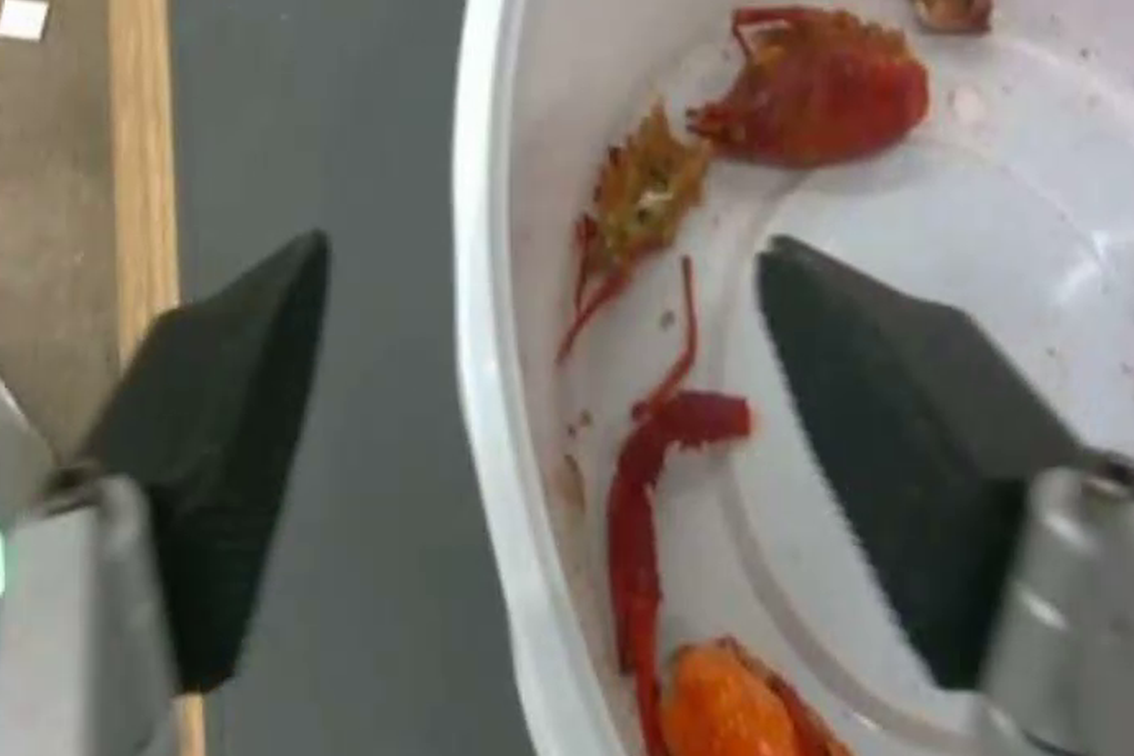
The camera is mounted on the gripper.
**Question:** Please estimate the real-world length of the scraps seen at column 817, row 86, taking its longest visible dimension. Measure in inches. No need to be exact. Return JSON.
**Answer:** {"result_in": 2}

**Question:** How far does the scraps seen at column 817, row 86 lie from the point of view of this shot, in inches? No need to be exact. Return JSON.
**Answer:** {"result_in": 8}

